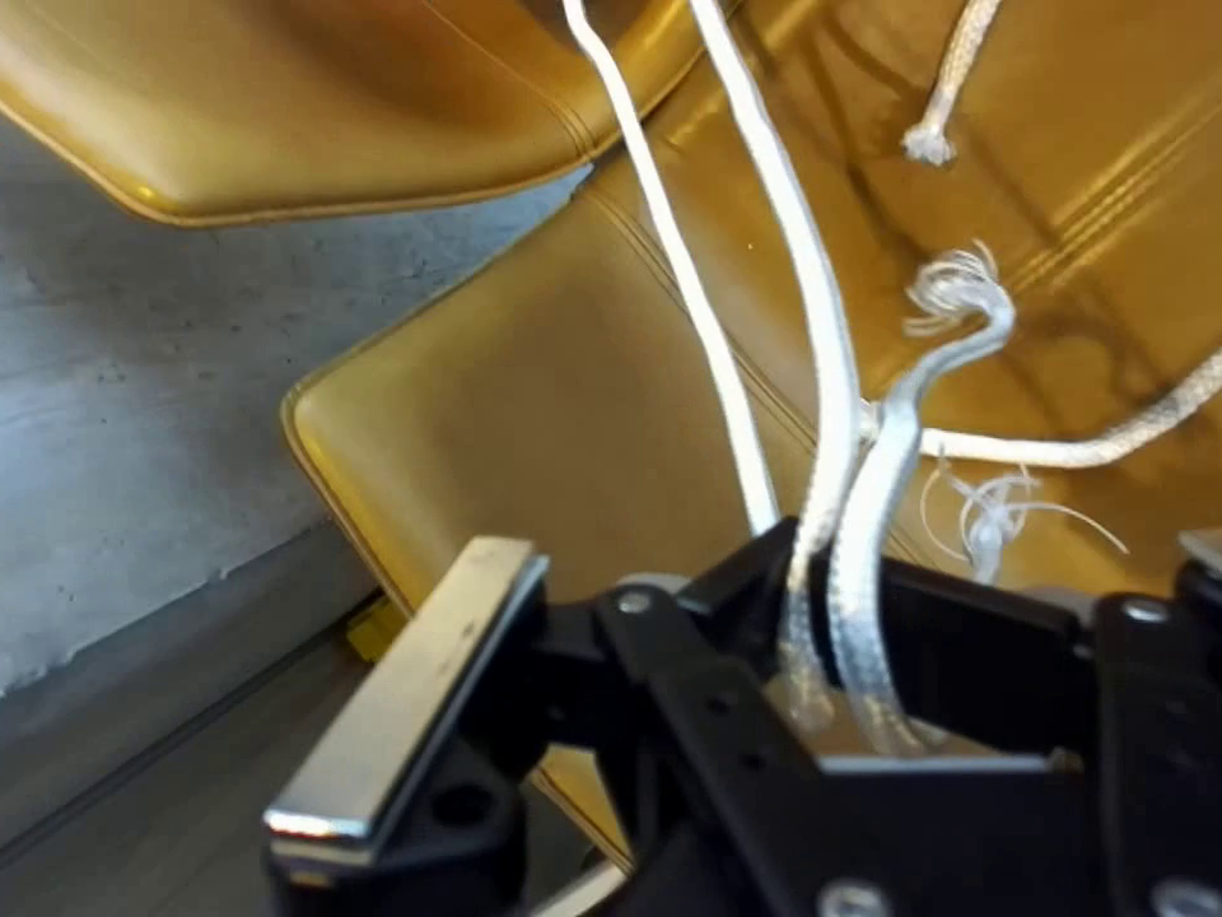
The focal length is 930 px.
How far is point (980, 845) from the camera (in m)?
0.085
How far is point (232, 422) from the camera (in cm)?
63.3
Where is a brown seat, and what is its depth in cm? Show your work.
Location: (243, 110)
Edges: (4, 112), (610, 112)
Size in the image = 610 - 4 = 606 px
Actual size: about 29.0 cm
Depth = focal length * actual size / size in the image = 930 * 29.0 / 606 = 44.5 cm
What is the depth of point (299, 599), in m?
0.679
